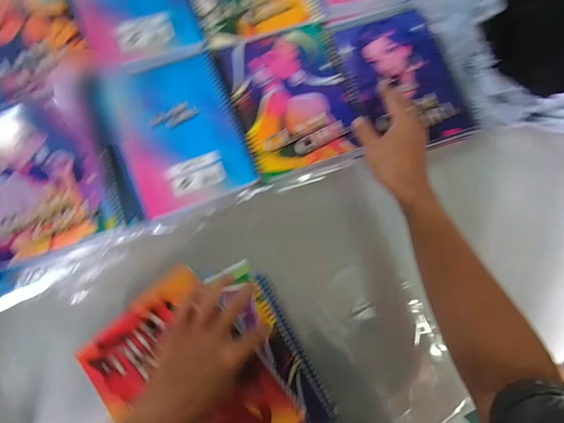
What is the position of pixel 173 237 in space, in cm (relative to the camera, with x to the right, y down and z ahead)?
(-14.1, 3.4, 42.7)

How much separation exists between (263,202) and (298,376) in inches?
8.69

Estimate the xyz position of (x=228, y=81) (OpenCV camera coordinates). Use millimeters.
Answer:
(-74, -179, 452)

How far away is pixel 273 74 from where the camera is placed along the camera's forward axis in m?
0.451

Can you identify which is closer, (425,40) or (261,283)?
(261,283)

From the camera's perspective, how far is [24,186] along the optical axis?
15.81 inches

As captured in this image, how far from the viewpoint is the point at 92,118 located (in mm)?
415

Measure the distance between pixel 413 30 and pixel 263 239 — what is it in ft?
1.234

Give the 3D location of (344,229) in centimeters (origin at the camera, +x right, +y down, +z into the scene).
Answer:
(8.9, 2.6, 47.2)

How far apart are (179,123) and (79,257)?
0.208 m

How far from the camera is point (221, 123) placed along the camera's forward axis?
0.441m

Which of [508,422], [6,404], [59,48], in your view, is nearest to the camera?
[508,422]

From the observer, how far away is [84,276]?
40.1 cm

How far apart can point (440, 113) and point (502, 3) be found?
6.22 inches

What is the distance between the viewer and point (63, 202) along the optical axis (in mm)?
402

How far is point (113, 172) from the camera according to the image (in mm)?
415

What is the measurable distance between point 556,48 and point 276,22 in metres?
0.383

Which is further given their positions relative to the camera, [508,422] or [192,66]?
[192,66]

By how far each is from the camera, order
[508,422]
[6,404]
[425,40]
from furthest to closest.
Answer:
[425,40] → [6,404] → [508,422]

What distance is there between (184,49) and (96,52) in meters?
0.113

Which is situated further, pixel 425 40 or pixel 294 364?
pixel 425 40

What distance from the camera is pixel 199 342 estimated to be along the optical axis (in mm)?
298

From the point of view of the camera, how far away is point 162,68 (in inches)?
17.44
